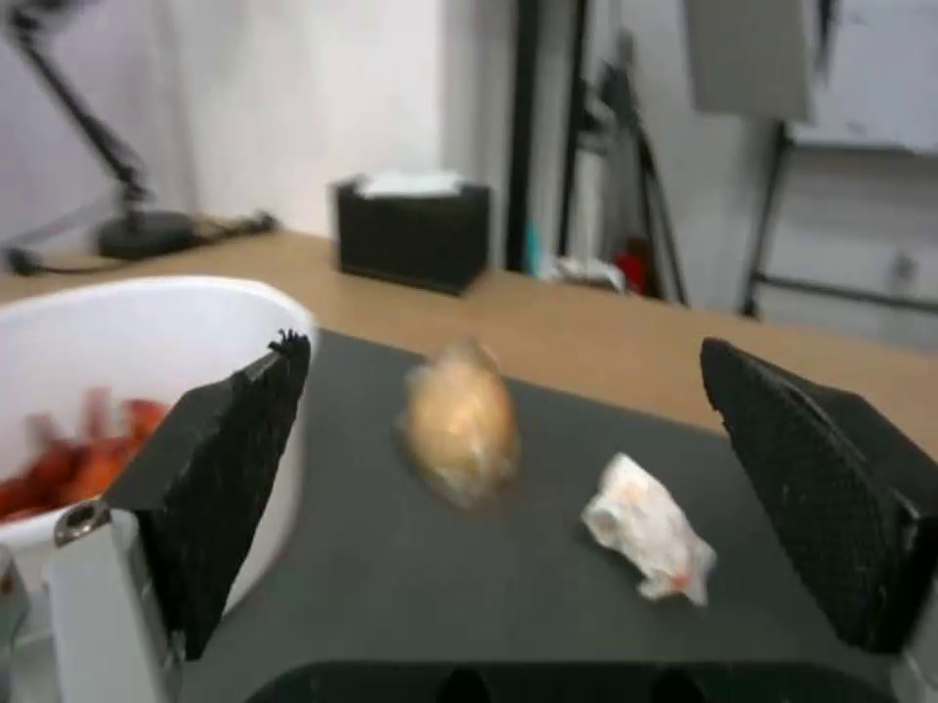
Could a parallel gripper set to 6 in close around the beige bag? yes
Which one's nearer, the tissue or the beige bag? the tissue
How far are the beige bag and the tissue from each other? 5.3 in
